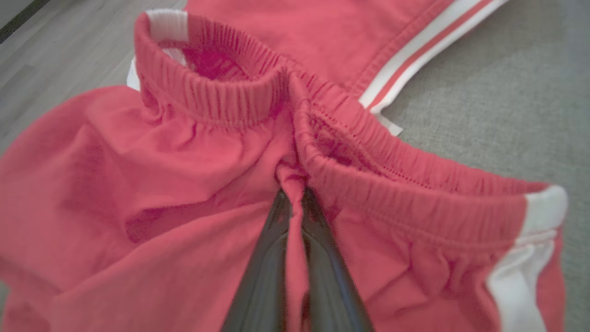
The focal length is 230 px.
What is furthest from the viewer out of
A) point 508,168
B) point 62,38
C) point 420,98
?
point 62,38

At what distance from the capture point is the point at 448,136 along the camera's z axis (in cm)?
11.6

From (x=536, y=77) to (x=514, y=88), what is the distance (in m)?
0.017

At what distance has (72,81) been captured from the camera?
0.817 m

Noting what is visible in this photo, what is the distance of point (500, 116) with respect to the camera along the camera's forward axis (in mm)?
115

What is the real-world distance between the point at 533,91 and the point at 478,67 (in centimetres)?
3.2

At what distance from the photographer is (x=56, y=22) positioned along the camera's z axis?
103.1cm

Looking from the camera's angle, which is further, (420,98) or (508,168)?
(420,98)

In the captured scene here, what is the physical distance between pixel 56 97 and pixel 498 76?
1.232 metres

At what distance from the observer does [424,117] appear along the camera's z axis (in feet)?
0.403

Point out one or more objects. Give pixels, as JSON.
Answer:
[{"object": "elastic waistband", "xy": [221, 98]}]

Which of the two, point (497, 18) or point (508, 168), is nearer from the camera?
point (508, 168)

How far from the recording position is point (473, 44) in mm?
138

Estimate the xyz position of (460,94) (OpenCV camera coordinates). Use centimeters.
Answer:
(9.4, -4.6, 12.5)

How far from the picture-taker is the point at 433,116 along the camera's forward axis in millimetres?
122

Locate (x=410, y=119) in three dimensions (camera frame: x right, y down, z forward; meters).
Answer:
(0.063, -0.031, 0.123)

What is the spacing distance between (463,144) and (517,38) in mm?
95

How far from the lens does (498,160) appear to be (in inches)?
4.21
